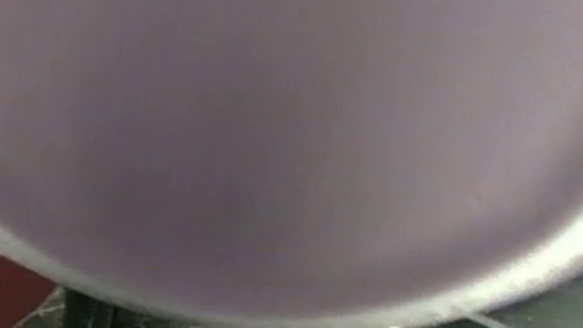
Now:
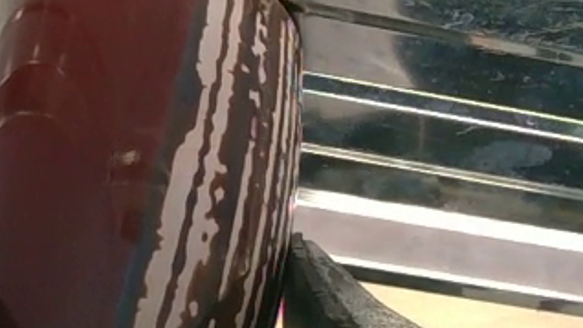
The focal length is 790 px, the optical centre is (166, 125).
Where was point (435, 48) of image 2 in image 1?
hidden
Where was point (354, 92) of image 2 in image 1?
hidden
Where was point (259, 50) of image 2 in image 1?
hidden
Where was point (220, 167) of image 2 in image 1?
hidden
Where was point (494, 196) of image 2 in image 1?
hidden
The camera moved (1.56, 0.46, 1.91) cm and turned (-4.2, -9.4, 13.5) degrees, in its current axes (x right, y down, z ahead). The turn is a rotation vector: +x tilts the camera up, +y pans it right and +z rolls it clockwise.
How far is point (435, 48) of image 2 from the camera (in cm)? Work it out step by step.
Same point in image 1: hidden, so can't triangulate
Estimated depth: about 16.6 cm
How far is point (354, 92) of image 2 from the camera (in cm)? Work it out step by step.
Same point in image 1: hidden, so can't triangulate
Estimated depth: about 17.9 cm
